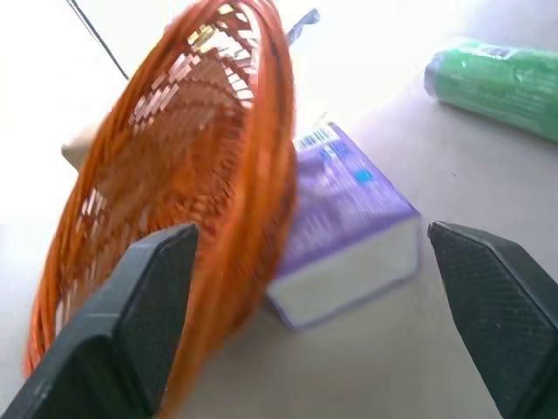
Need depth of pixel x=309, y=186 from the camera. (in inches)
8.4 in

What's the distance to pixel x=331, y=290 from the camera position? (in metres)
0.209 m

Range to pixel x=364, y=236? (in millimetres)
187 mm

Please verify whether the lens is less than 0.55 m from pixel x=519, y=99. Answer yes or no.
yes

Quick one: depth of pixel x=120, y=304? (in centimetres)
6.1 cm

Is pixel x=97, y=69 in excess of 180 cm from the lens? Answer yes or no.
no

